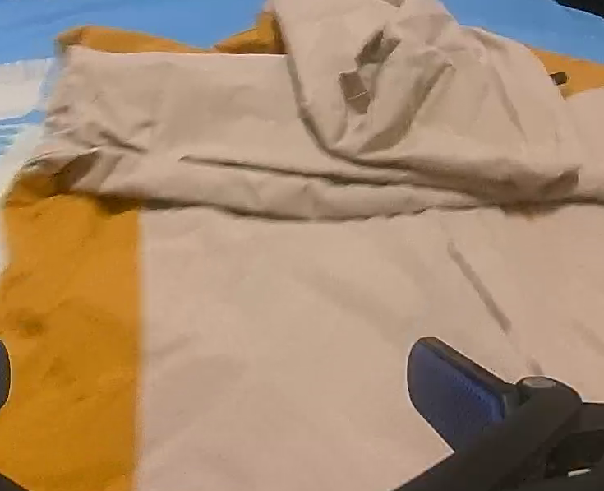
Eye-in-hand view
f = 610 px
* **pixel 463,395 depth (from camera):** 0.117 meters
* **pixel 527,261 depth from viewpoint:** 0.388 meters
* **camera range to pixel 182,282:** 0.344 meters
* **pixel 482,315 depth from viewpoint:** 0.346 meters
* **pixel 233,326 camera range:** 0.325 meters
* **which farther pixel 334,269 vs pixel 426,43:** pixel 426,43
